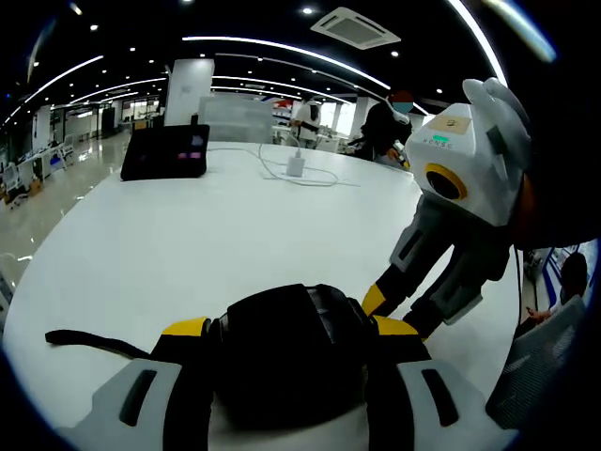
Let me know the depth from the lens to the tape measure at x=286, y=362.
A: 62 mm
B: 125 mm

A

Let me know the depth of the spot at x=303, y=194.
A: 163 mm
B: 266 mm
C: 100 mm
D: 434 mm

D

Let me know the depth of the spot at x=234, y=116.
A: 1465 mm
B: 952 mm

B

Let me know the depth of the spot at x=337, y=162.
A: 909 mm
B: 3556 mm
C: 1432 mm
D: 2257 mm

A

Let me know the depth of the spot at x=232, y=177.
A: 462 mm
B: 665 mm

A

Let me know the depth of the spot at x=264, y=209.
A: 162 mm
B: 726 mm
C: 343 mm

C

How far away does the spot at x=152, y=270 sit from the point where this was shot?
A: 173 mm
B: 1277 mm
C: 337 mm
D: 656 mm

A

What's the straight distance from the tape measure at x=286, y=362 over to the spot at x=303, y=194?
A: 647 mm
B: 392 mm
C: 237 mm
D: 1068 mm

B

